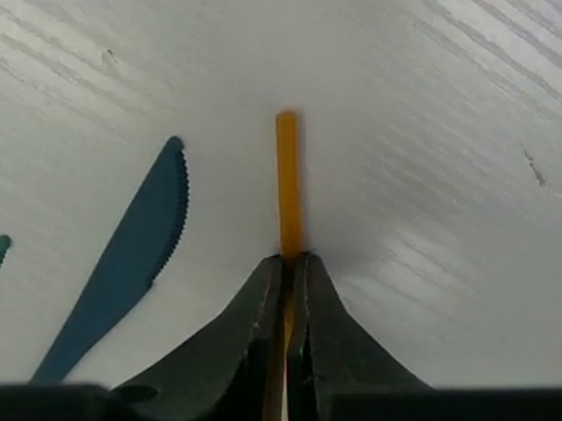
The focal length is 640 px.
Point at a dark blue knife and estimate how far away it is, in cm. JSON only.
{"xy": [141, 245], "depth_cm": 15.2}
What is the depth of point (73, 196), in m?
0.147
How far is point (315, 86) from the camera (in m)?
0.135
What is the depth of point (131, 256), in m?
0.153
